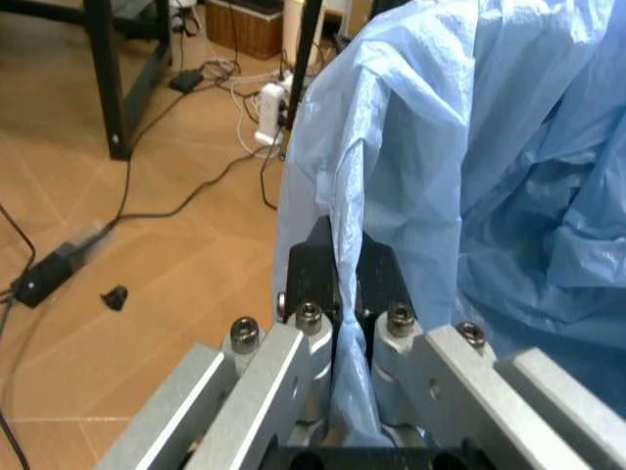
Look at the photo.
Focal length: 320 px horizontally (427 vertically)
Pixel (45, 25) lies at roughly 1547 mm from the camera.
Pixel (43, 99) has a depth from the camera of 1140 mm.
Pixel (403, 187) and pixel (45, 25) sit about 2104 mm from each other.
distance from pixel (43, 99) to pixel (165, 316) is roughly 944 mm
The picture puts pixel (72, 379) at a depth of 576 mm.
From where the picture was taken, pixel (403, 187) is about 135 mm away.
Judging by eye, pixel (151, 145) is 1080 mm from the camera.
